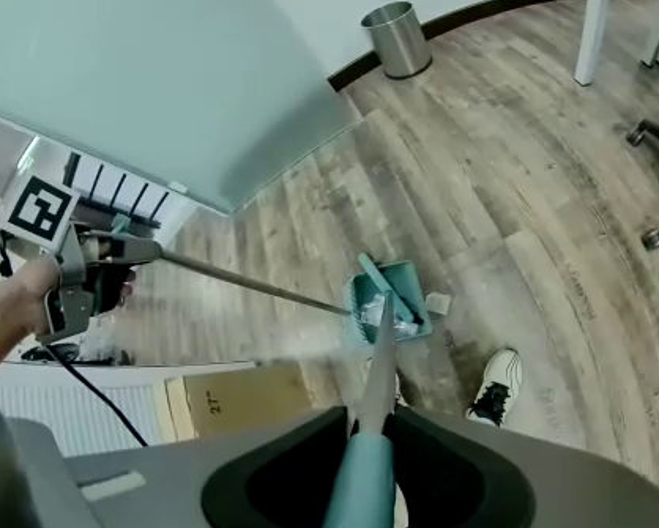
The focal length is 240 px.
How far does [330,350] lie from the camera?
31.65 inches

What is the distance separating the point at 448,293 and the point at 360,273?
28.2cm

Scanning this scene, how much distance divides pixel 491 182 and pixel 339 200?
21.94 inches

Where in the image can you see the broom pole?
(376, 353)

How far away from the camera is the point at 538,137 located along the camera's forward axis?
563 millimetres

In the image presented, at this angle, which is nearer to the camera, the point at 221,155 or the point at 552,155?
the point at 552,155

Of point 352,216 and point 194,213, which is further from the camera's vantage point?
point 194,213

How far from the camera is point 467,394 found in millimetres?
519

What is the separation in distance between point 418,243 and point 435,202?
151mm

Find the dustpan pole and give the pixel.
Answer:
(242,282)

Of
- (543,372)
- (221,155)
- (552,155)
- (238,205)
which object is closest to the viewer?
(543,372)

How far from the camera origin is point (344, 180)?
3.156 ft

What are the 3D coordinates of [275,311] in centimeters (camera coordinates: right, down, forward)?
(-23.4, 19.7, 99.8)

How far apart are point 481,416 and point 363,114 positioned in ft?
4.038

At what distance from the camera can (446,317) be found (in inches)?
24.03

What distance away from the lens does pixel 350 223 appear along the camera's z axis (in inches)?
34.91

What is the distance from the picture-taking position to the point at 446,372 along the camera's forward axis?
1.863ft

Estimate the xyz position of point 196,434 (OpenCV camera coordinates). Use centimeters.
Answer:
(-33.3, 38.6, 45.5)

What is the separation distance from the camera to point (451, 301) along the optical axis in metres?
0.614
